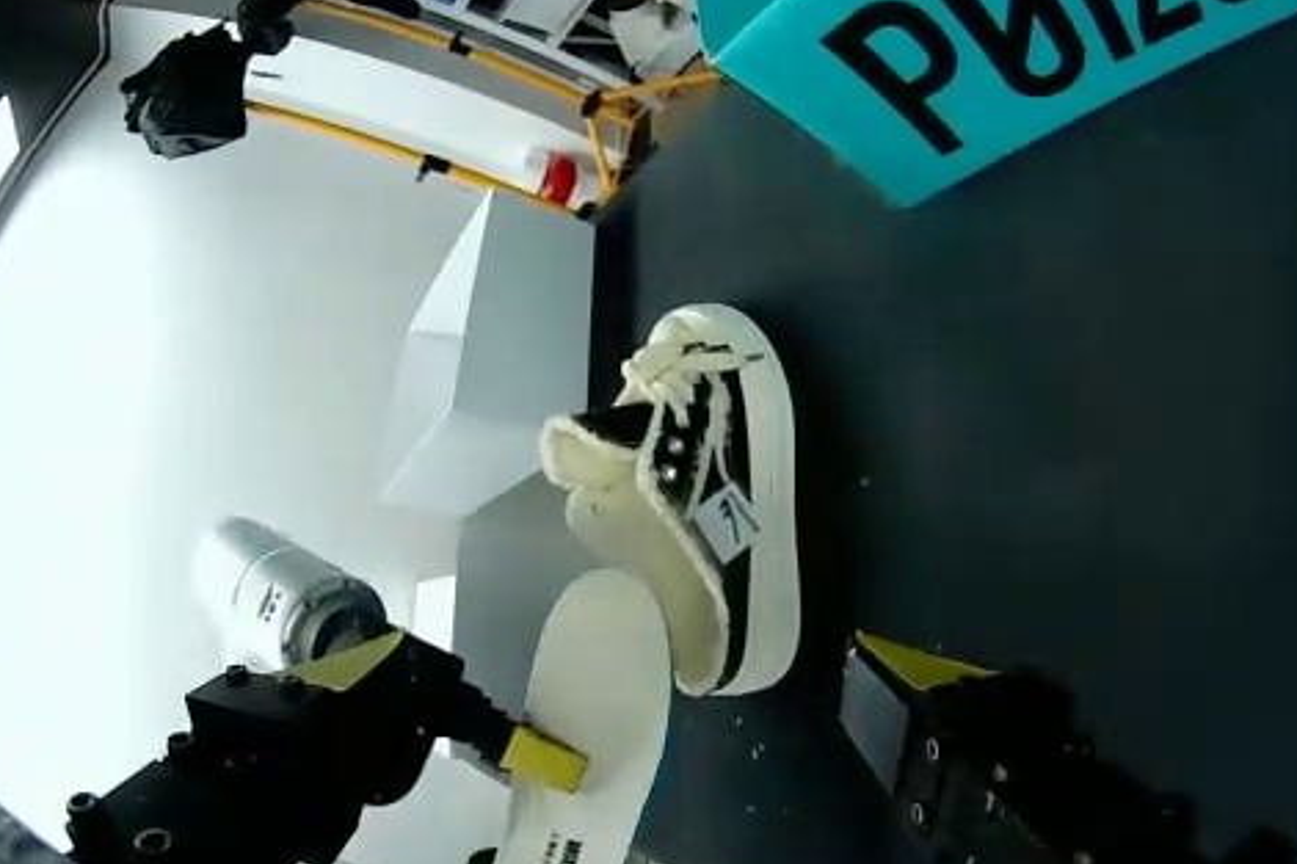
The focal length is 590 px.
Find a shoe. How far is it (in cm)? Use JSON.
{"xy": [716, 492], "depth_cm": 31.6}
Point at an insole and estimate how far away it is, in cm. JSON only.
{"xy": [597, 666], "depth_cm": 28.7}
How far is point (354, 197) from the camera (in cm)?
183.7
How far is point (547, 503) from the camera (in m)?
0.626
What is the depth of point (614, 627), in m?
0.295
